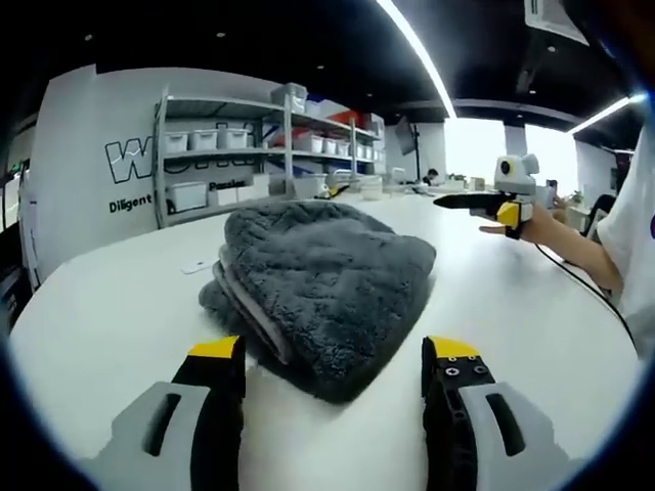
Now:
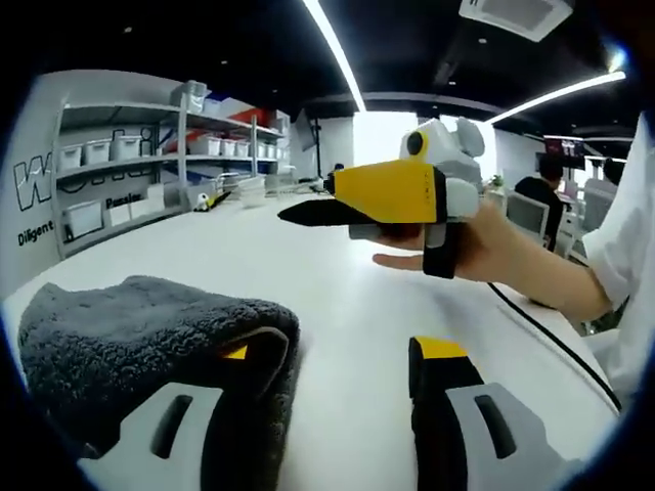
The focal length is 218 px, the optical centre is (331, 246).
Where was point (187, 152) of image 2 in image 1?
[292, 148]
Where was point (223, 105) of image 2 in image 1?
[322, 107]
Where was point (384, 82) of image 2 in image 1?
[471, 89]
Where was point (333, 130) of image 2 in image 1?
[426, 135]
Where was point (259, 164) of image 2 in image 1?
[357, 163]
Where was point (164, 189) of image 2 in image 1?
[270, 179]
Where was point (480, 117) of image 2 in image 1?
[562, 127]
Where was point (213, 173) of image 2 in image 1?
[313, 169]
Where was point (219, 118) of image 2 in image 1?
[319, 118]
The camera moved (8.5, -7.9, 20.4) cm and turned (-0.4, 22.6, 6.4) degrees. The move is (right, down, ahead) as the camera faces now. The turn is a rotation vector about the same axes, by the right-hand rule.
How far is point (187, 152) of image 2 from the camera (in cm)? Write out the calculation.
Same point in image 1: (292, 148)
Lens distortion: too large to triangulate
Depth ≈ 228.5 cm
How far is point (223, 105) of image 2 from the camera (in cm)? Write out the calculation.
Same point in image 1: (322, 107)
Lens distortion: too large to triangulate
Depth ≈ 299.1 cm
